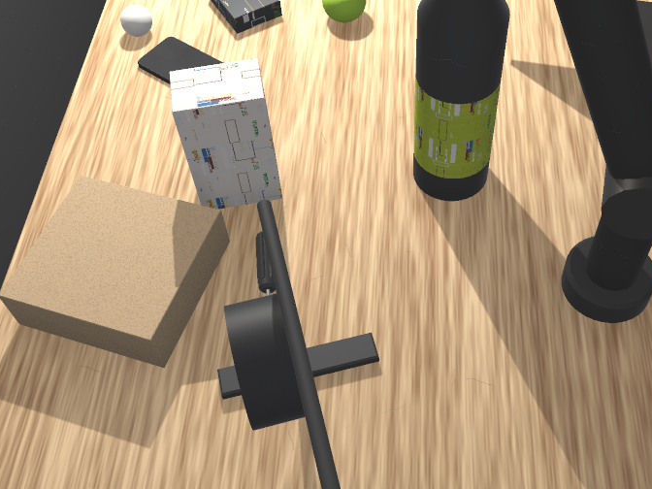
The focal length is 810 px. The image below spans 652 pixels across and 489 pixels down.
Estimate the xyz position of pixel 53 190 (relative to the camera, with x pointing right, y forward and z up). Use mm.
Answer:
(-327, 980, 65)

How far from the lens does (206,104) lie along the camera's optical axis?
81.6cm

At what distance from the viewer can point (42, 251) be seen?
85.3 cm

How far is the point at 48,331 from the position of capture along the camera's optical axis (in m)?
0.86

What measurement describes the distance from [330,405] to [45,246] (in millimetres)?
343

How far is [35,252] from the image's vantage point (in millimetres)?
853

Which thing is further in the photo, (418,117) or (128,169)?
(128,169)

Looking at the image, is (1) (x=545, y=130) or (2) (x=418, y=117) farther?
(1) (x=545, y=130)

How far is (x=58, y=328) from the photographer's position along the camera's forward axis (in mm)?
840

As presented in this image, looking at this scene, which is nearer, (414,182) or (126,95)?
(414,182)

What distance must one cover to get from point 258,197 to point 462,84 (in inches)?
11.08

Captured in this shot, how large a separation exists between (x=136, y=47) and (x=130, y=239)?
15.12 inches

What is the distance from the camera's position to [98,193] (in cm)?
89.4

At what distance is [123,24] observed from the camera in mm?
1111

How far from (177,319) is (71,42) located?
113.9 cm

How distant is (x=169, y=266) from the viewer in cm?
83.0

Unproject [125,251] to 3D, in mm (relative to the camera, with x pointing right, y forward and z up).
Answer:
(-208, 845, -8)
